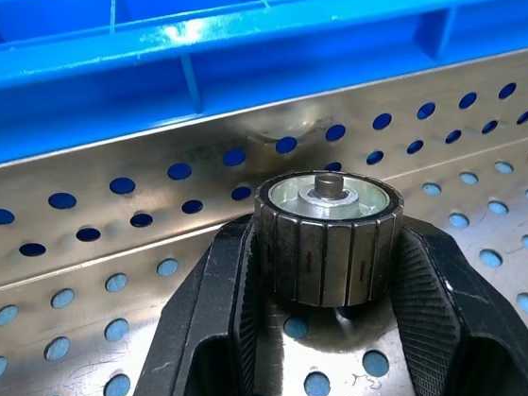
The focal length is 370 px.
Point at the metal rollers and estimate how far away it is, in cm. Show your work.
Position in the image: (328, 237)
Edges: (258, 234), (393, 245)
Size in pixels = sqrt((393 - 258)**2 + (245 - 234)**2) = 135 px
Physical size ~ 3.0 cm
Distance = focal length * physical size / size in pixels = 370 * 3.0 / 135 = 8.2 cm
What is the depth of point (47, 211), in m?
0.092
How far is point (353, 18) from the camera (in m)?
0.082
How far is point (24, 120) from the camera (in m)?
0.081
